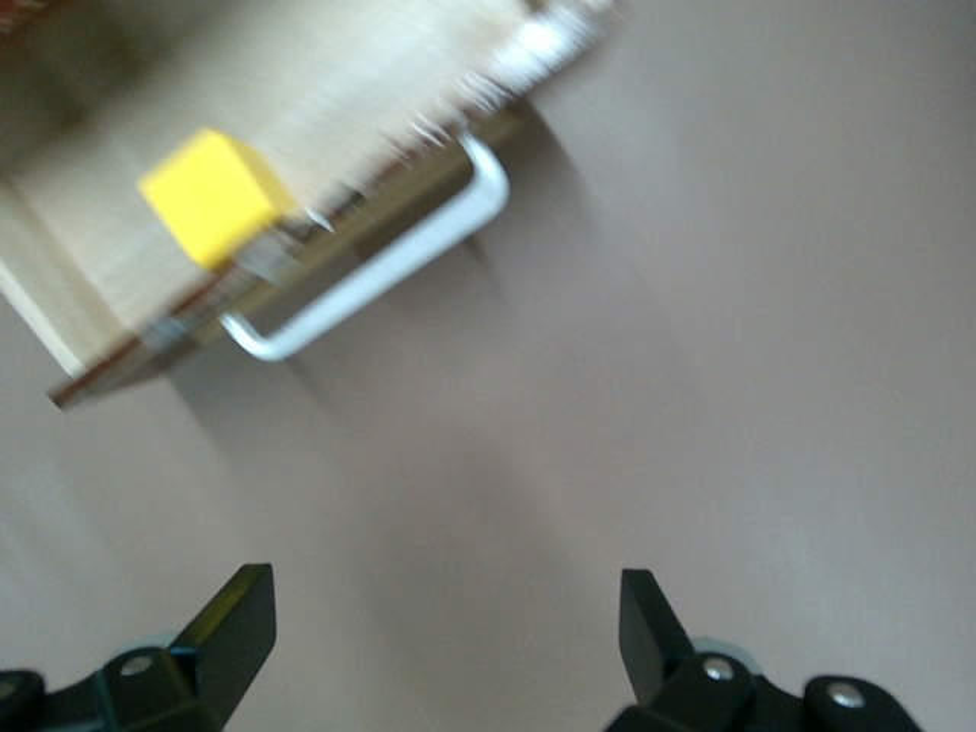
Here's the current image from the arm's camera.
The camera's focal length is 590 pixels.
Operator: how far is the white handle at (482, 199) off the gripper line vertically in the hand cam
Reply in plain English.
Robot: Target offset 12.9 cm up.
Operator: Does the yellow block at (215, 191) appear on the left or right relative to the tool tip? Reply in plain English.
Robot: It's left for the yellow block at (215, 191).
Operator: what is distance of the white handle at (482, 199) to the camera
Reply in plain English.
Robot: I'd say 30.1 cm.
Operator: Measured only along the gripper's pointing direction, how far away from the fingertips is the yellow block at (215, 191)? Reply in plain English.
Robot: 14.1 cm ahead.
Operator: How far left or right of the fingertips is the white handle at (482, 199)? Reply in plain English.
Robot: For the white handle at (482, 199): 0.8 cm right.
Operator: In the wrist camera image, does the gripper need to move up or down to point straight at the yellow block at (215, 191)? Reply in plain English.
Robot: Up, in its own frame.
